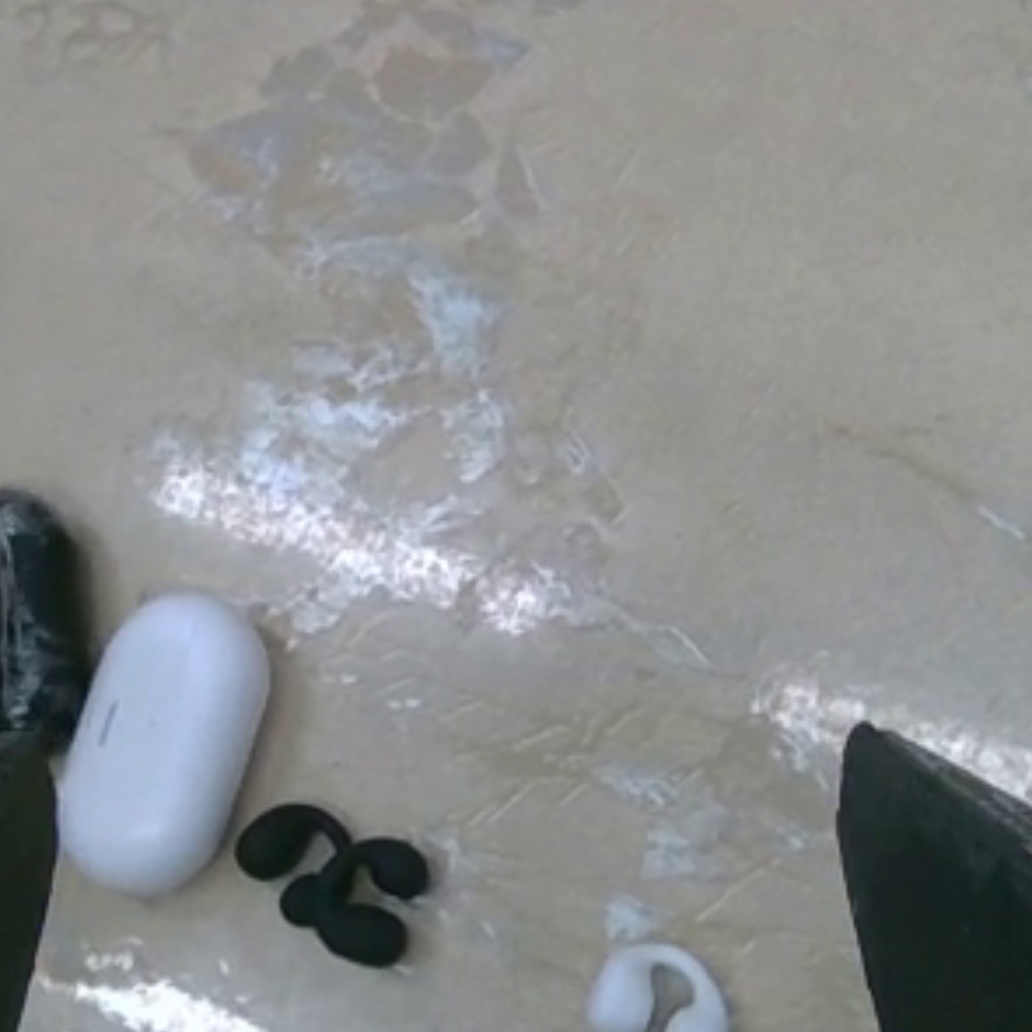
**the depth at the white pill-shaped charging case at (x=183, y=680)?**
Approx. 29.7 centimeters.

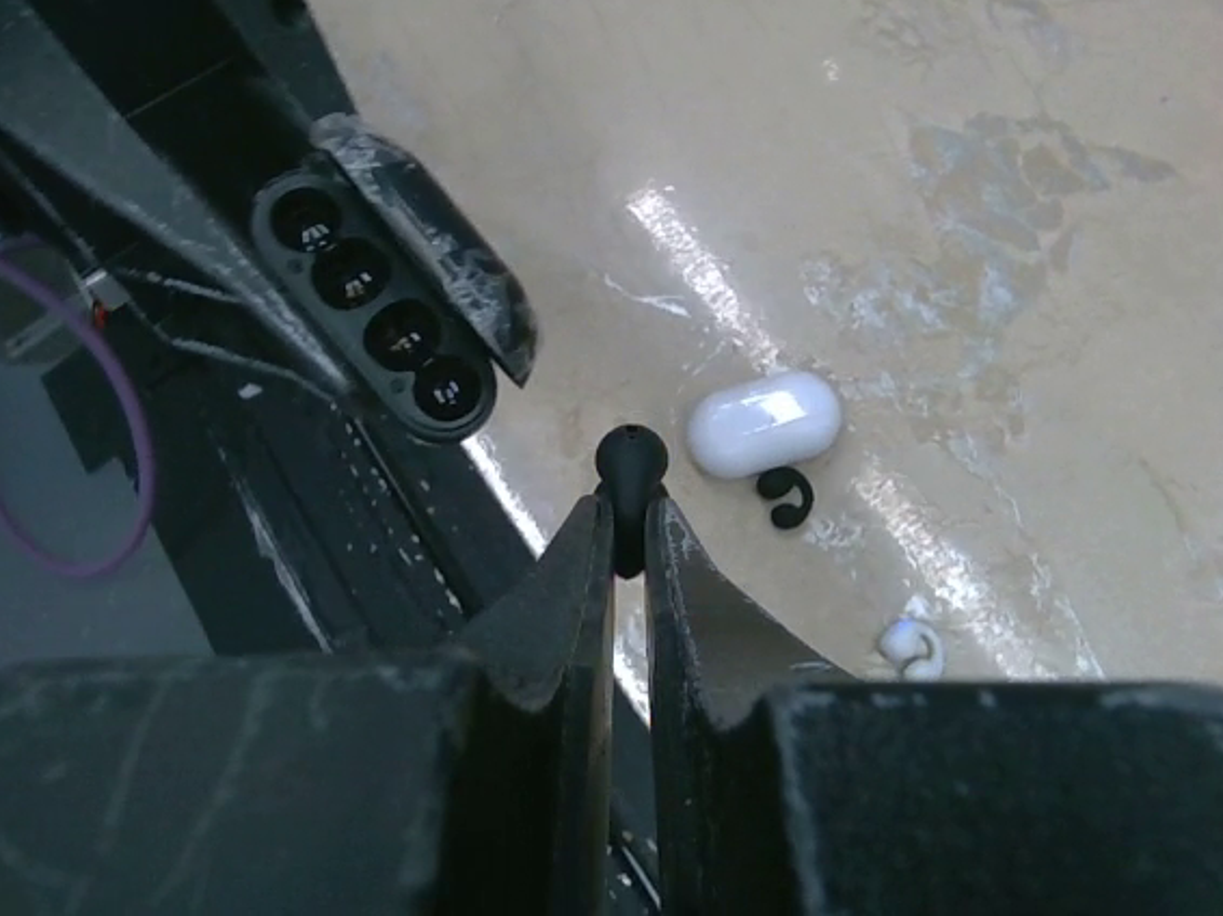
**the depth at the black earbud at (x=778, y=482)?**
Approx. 36.8 centimeters.

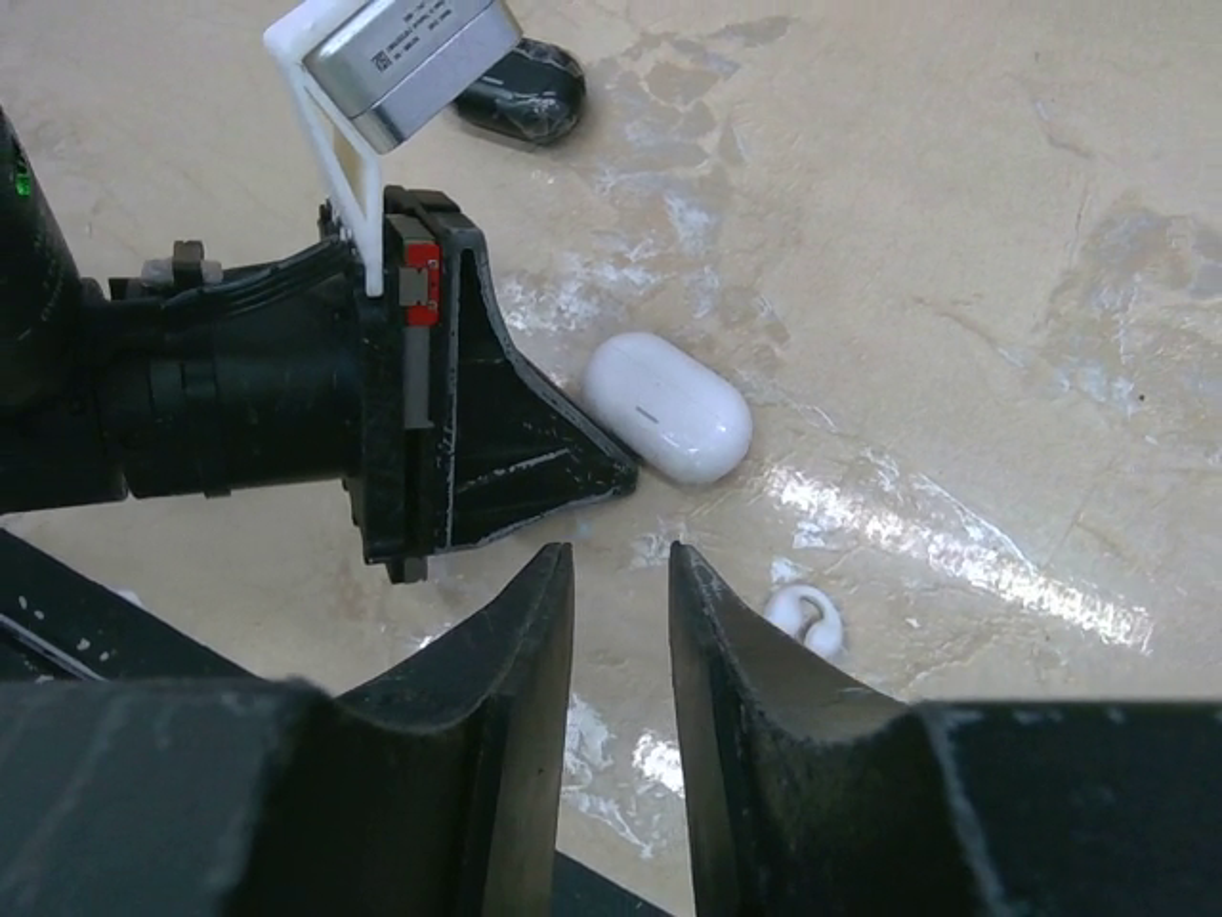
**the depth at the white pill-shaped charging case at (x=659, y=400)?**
Approx. 26.5 centimeters.

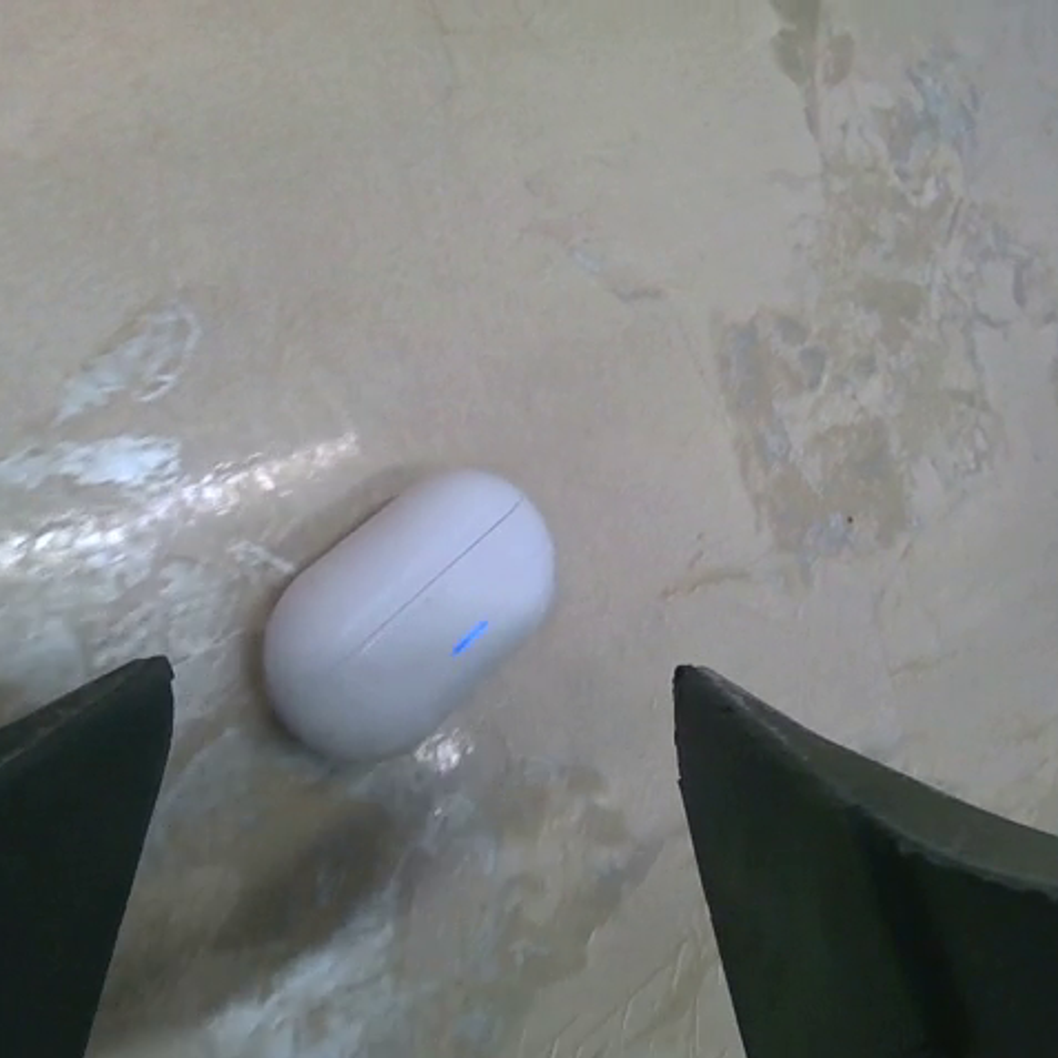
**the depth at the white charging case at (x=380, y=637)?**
Approx. 15.7 centimeters.

